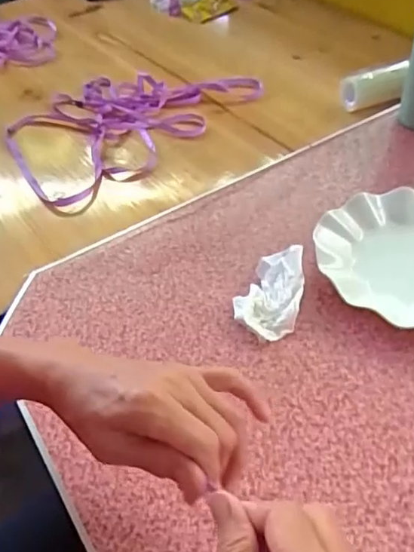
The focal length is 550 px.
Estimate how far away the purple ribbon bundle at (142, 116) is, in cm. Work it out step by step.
Edge pixels: (41, 202), (260, 80)
True span ≈ 38.4 cm
Span in the image = √((260 − 41)² + (202 − 80)²) = 251 px
Distance from the camera = focal length × true span ÷ span in the image = 550 × 38.4 ÷ 251 = 84.1 cm
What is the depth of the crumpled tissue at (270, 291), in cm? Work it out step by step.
Edge pixels: (291, 245), (268, 342)
True span ≈ 9.5 cm
Span in the image = √((291 − 268)² + (342 − 245)²) = 100 px
Distance from the camera = focal length × true span ÷ span in the image = 550 × 9.5 ÷ 100 = 52.2 cm
